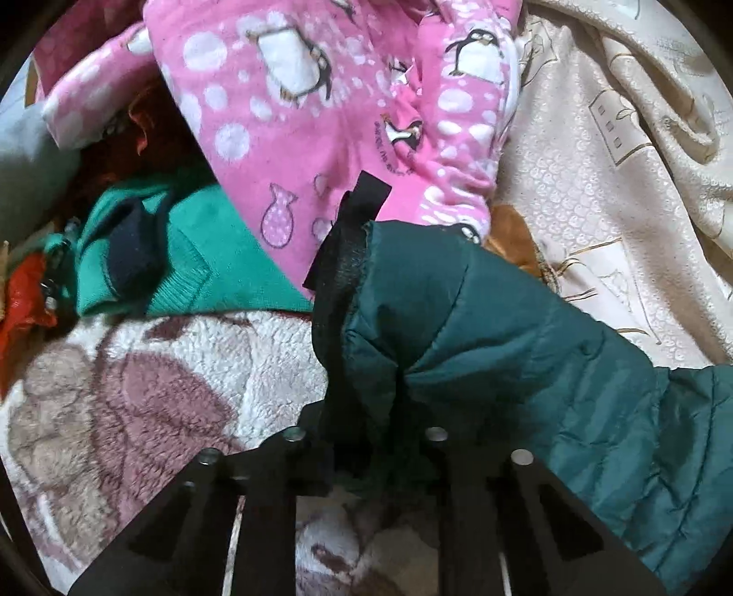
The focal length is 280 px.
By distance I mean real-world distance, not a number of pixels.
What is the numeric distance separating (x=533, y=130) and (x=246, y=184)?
286 millimetres

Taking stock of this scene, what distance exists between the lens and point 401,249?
0.229 ft

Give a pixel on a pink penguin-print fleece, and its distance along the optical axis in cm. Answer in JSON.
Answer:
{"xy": [330, 106], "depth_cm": 10.5}

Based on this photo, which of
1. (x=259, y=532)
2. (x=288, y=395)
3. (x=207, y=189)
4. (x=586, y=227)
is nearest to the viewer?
(x=259, y=532)

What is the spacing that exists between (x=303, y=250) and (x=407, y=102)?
0.15 m

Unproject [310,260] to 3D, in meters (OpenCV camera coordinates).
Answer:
(-0.021, -0.018, 0.103)

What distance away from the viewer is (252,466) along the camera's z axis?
0.212 feet

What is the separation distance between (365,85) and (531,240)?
174mm

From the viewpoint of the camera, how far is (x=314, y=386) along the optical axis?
123 millimetres

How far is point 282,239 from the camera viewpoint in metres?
0.10

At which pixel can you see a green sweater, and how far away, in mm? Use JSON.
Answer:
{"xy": [193, 257], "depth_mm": 109}

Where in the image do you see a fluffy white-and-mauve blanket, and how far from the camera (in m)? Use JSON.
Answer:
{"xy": [138, 376], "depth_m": 0.087}

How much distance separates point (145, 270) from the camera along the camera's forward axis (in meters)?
0.09

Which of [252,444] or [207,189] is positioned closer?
[252,444]

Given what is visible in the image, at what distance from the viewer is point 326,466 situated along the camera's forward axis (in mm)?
71

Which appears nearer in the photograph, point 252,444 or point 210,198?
point 252,444

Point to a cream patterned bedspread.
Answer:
(619, 184)

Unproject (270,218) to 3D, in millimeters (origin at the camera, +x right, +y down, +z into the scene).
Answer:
(-34, -31, 92)

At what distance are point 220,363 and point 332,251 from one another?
0.07 m

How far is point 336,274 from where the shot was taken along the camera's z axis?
7.0 cm

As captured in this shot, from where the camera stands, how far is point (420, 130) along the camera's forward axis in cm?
15.9

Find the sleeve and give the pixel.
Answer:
(527, 330)
